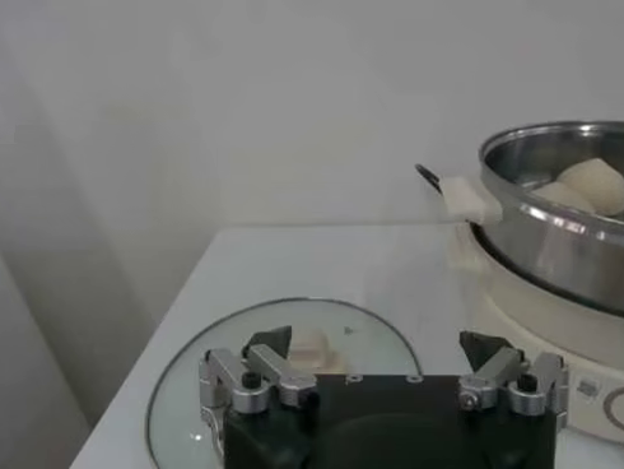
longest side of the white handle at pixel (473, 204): 6.3 centimeters
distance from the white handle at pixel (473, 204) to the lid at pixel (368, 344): 21.5 centimeters
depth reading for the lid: 50.1 centimeters
